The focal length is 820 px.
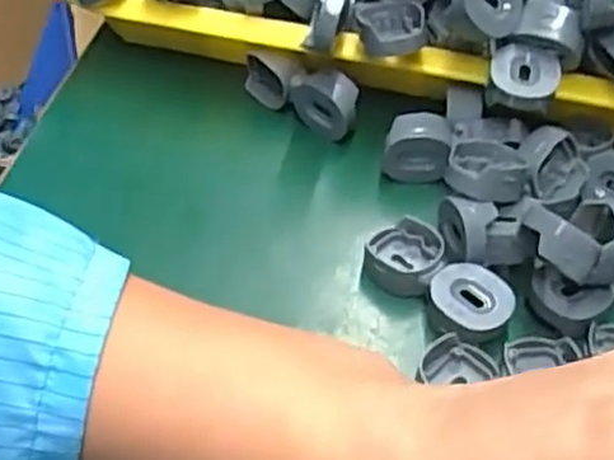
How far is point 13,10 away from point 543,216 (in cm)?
116.1

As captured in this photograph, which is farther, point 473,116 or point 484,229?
point 473,116

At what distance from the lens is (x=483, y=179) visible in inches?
11.28

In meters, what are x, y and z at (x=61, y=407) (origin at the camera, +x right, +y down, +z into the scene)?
(-0.060, 0.044, 0.202)

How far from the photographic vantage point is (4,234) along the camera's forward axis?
0.217 meters

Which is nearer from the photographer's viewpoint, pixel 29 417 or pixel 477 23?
pixel 29 417

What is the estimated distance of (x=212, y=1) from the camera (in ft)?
1.151

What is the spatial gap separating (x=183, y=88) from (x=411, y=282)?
14.9 cm

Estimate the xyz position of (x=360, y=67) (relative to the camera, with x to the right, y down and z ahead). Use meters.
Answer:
(0.022, -0.066, 0.336)

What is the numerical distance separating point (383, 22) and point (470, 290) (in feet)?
0.391

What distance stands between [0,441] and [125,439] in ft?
0.101

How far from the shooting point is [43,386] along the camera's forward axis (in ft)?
0.665

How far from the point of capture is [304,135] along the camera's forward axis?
34.5cm

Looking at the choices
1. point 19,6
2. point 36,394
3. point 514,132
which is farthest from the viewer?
point 19,6

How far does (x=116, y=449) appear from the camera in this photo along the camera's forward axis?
0.678 ft

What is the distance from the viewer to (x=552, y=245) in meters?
0.262

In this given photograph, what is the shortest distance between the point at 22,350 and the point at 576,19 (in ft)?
0.717

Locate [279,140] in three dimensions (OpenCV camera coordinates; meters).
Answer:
(-0.012, -0.038, 0.346)

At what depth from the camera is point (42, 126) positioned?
35.0 centimetres

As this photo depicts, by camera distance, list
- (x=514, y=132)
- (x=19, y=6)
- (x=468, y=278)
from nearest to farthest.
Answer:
1. (x=468, y=278)
2. (x=514, y=132)
3. (x=19, y=6)

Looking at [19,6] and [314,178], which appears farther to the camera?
[19,6]

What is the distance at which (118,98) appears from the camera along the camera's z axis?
1.196 ft

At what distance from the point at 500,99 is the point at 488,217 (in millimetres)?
47
